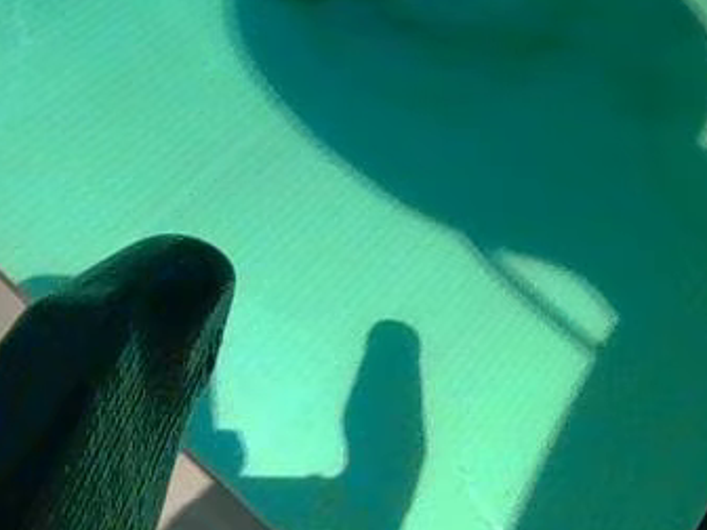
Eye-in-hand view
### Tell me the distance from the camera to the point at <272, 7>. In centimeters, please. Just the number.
25.0

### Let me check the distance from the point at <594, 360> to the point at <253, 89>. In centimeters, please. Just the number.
12.1

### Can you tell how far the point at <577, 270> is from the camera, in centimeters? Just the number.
24.2

